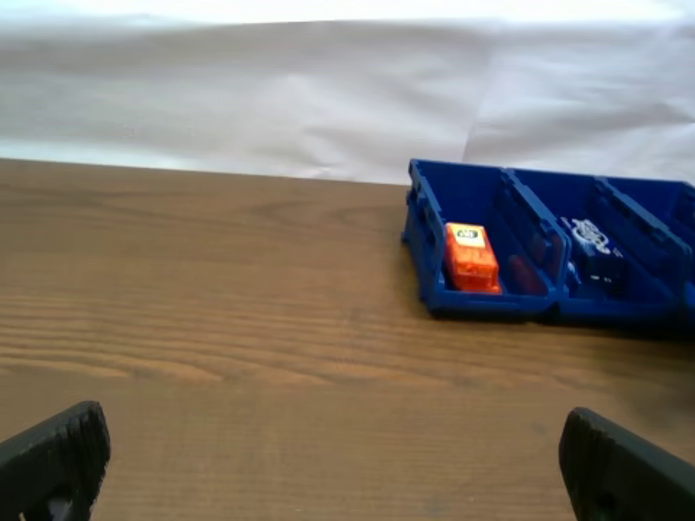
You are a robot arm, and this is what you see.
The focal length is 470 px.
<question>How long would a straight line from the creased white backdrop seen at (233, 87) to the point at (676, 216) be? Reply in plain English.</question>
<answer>Roughly 50.8 cm in a straight line.</answer>
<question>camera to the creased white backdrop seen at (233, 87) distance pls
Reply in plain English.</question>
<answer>Close to 55.6 cm.</answer>
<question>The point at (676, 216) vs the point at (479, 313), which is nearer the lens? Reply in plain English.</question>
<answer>Closer: the point at (479, 313)</answer>
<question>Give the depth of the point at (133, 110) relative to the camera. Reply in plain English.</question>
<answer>The camera is 56.4 cm from the point at (133, 110).</answer>
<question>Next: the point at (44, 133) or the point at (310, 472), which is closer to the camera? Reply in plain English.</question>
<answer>The point at (310, 472) is nearer.</answer>
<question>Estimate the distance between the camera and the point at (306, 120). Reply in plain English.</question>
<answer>58.2 cm from the camera.</answer>
